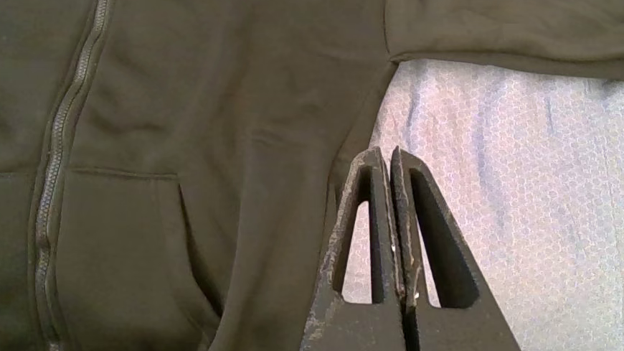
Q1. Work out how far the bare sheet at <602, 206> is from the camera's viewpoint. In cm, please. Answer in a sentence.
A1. In this image, the depth of the bare sheet at <602, 206> is roughly 33.8 centimetres.

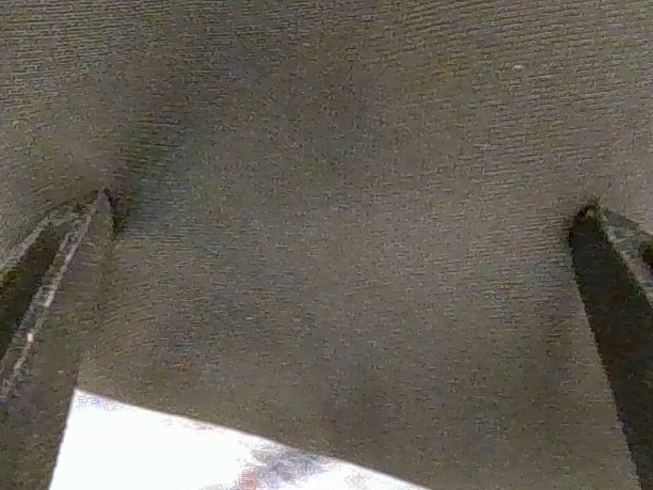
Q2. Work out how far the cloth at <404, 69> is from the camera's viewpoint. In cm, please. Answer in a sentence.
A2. In this image, the depth of the cloth at <404, 69> is roughly 12.3 centimetres.

